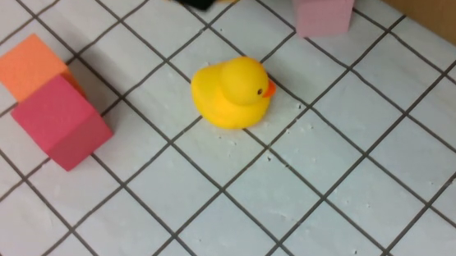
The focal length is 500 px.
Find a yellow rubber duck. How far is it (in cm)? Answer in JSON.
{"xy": [232, 91], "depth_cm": 29.2}
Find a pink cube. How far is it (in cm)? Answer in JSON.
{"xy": [55, 116], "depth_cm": 28.9}
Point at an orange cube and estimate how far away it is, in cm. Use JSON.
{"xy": [29, 65], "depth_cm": 30.2}
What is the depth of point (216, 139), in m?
0.319
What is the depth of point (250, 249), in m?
0.292
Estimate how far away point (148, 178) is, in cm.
31.0
